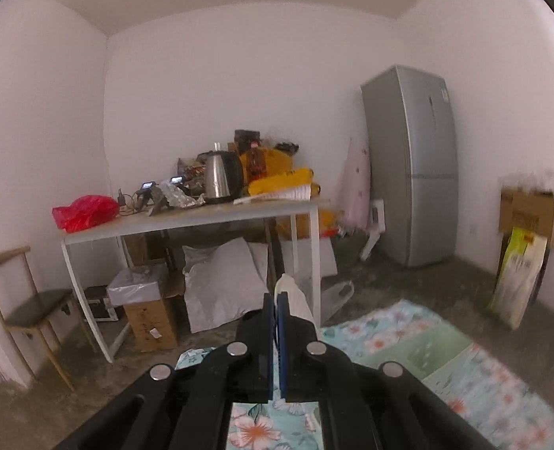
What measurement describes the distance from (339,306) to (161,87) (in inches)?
87.06

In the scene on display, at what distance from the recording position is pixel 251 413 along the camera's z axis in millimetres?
272

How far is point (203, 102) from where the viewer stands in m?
1.834

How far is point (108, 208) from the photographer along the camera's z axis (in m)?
0.885

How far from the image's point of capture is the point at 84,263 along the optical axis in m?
1.422

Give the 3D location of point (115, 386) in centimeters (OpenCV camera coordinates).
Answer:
(-74.9, 73.3, 74.9)

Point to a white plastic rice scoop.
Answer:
(295, 293)

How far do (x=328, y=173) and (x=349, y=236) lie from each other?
60.1 cm

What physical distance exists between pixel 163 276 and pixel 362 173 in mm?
1743

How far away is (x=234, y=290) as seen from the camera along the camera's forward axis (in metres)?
1.339

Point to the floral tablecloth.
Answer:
(409, 333)

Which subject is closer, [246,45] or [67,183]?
[67,183]

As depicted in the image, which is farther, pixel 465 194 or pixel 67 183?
pixel 465 194

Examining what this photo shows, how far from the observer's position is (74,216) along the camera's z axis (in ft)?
2.388

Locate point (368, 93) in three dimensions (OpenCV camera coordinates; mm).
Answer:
(811, -1181, 1823)

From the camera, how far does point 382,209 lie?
6.440 feet

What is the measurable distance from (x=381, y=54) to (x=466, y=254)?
2.114 meters

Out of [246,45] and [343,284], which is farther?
[246,45]

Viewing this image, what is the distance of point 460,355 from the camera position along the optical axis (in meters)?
0.169

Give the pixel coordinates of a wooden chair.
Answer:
(26,313)
